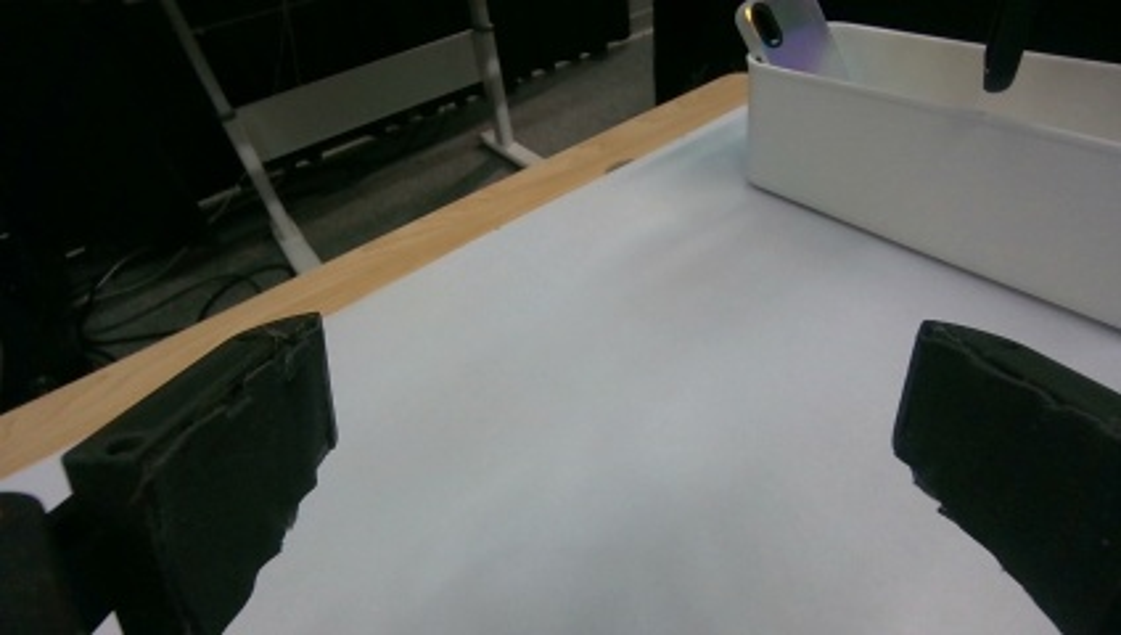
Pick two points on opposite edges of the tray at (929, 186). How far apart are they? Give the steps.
True span ≈ 13.7 cm
Edge pixels: (912, 249), (956, 40)
Span in pixels = √((956 - 912)² + (249 - 40)²) = 214 px
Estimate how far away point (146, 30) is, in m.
1.364
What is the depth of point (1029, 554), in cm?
7.0
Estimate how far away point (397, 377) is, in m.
0.328
